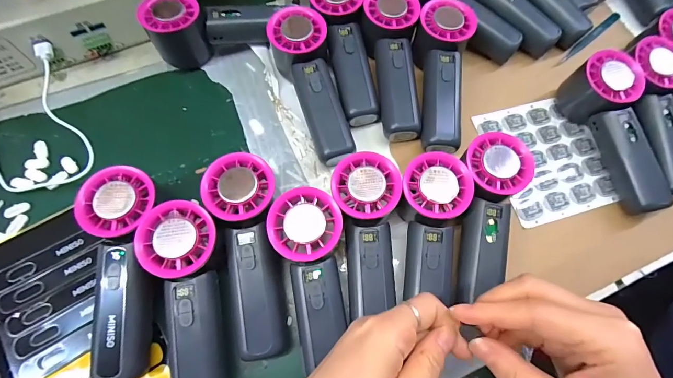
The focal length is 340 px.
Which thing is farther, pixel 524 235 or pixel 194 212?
pixel 524 235

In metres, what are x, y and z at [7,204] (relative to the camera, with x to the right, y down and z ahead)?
(-0.294, 0.015, 0.321)

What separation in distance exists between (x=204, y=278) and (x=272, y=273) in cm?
5.1

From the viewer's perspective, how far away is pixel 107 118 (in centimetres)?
36.3

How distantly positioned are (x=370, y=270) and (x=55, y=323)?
0.257 m

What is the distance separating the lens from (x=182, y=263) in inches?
10.16

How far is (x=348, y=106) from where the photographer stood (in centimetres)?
33.6

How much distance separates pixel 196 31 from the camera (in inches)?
14.05

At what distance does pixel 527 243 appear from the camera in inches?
12.10

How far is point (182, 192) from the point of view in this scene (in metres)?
0.333

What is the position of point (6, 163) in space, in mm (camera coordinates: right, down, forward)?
(-312, -24, 341)

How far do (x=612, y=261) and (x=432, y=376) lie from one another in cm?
24.3

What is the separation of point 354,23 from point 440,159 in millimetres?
177

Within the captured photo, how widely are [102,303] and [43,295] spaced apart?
0.079m

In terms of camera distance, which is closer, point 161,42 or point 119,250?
point 119,250

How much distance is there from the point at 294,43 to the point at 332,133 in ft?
0.323

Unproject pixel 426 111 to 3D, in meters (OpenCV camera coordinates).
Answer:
(0.089, -0.076, 0.331)

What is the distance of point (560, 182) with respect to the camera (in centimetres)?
32.7

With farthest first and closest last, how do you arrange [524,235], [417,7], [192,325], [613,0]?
1. [613,0]
2. [417,7]
3. [524,235]
4. [192,325]

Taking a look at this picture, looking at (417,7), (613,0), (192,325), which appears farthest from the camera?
(613,0)

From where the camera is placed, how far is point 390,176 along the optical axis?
0.281 metres

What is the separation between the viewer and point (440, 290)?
25.8 centimetres
